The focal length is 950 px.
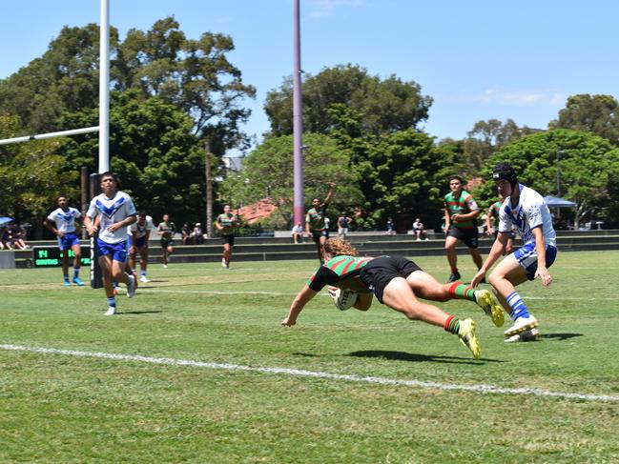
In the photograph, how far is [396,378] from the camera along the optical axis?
6695mm

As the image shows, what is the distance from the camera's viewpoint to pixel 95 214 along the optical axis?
44.1 ft

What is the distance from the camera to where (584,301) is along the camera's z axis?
13.4 m

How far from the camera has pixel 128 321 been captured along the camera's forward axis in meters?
11.4

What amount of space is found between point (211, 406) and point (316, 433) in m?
0.98

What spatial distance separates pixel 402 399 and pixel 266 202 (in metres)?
60.8

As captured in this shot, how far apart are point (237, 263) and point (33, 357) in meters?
25.4

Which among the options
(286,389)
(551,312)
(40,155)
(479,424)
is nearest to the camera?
(479,424)

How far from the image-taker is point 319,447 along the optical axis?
15.6 feet

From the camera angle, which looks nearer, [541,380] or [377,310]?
[541,380]

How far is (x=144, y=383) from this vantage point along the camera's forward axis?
6688 millimetres

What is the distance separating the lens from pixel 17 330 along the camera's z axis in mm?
10406

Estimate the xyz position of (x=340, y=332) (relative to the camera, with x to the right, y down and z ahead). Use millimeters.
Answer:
(331, 1053, 10016)

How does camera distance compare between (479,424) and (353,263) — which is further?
(353,263)

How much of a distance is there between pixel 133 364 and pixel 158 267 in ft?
77.9

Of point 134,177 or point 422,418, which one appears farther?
point 134,177

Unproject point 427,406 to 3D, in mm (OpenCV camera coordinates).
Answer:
(707, 1043, 5691)

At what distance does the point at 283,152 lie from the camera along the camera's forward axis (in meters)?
65.8

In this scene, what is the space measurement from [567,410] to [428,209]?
69.0m

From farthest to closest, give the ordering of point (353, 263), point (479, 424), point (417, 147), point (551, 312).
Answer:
1. point (417, 147)
2. point (551, 312)
3. point (353, 263)
4. point (479, 424)

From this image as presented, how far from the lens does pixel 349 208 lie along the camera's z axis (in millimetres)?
71812

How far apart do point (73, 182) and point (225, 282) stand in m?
46.2

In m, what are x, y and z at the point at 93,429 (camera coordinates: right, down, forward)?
(-1.19, 1.09, 5.24)
